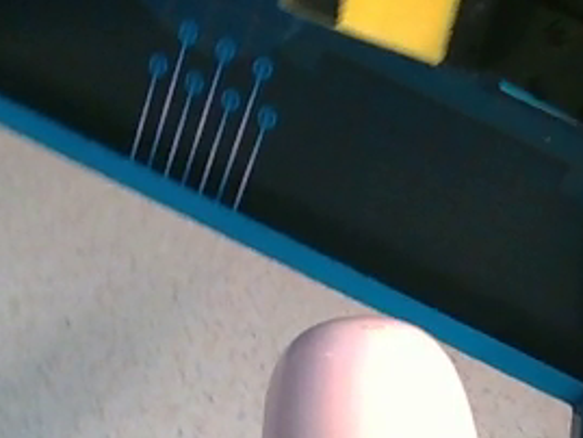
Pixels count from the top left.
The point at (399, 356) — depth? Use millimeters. ~73 millimeters.
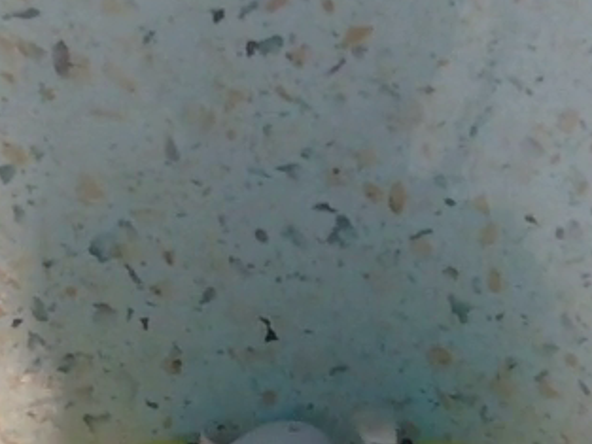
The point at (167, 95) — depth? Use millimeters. ~81 millimeters.
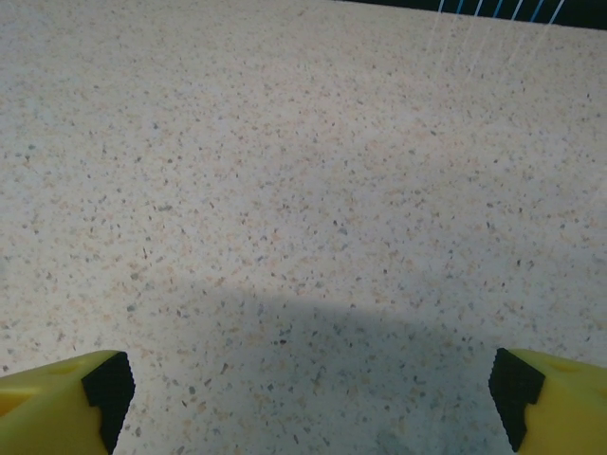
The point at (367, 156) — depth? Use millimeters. ~239 millimeters.
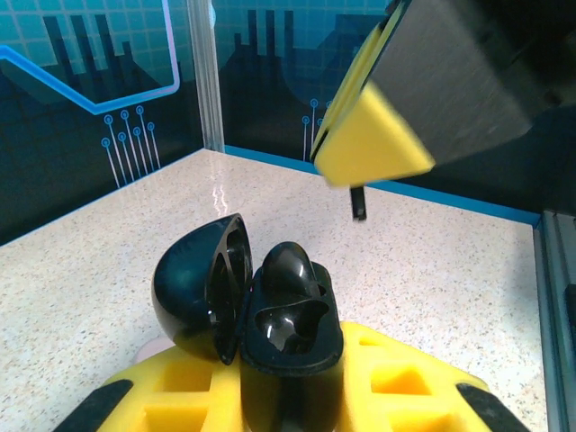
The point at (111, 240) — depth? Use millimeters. ~535 millimeters.
